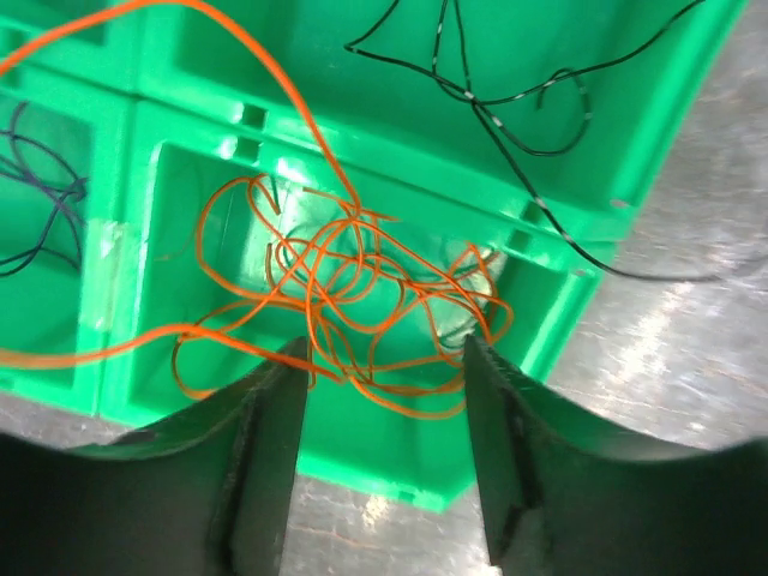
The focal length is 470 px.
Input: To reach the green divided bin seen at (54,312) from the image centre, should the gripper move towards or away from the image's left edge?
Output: Towards
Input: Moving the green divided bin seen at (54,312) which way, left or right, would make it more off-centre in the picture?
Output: Left
